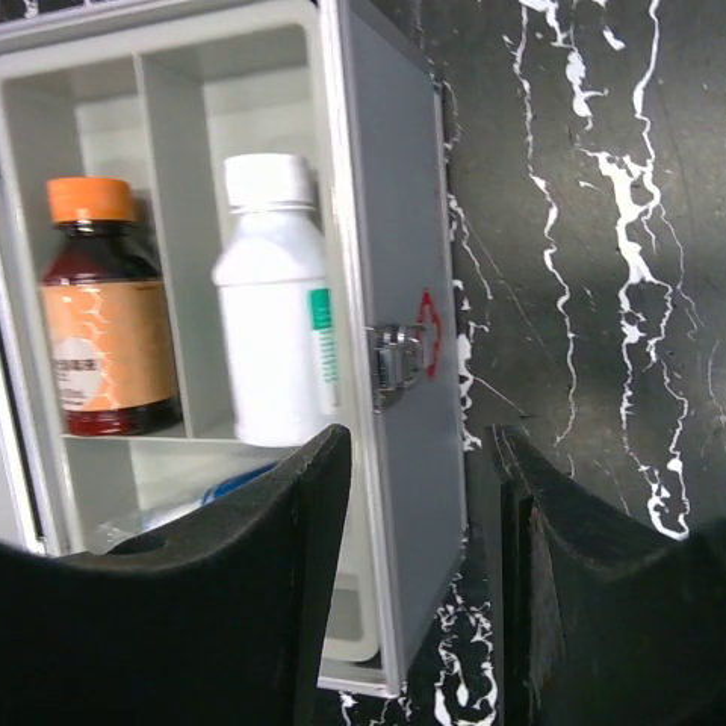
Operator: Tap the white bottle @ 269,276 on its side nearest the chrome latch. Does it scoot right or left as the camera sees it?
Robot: Left
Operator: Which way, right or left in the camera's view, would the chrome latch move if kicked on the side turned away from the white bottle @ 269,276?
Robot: Left
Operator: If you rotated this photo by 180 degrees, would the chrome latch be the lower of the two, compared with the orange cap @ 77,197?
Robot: No
